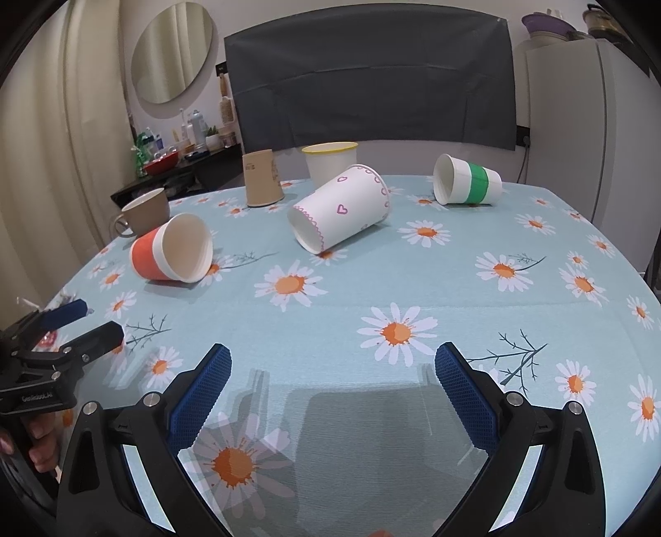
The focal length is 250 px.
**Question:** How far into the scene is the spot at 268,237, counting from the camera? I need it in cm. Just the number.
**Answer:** 30.2

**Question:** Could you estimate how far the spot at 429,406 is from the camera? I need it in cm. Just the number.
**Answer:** 11.9

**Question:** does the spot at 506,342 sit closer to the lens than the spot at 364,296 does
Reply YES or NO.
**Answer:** YES

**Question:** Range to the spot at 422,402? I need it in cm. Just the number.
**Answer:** 12.3

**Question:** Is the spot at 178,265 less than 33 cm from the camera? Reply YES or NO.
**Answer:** YES

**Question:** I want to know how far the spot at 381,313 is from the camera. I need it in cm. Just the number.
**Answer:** 18.2

